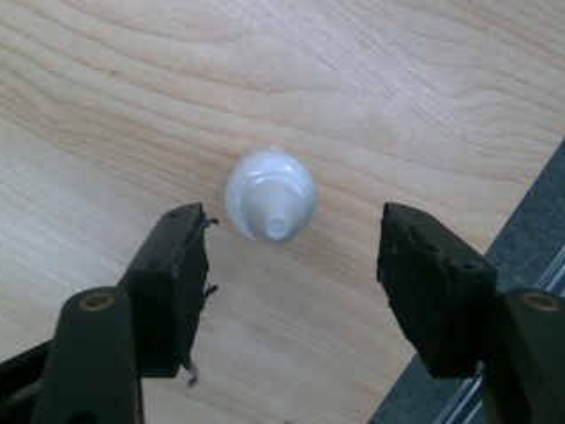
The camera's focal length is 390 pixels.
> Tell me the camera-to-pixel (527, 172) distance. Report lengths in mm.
183 mm
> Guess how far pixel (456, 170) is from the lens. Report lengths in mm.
180 mm
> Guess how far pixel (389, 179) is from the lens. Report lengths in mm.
179 mm
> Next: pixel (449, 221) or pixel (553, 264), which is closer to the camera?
pixel (449, 221)
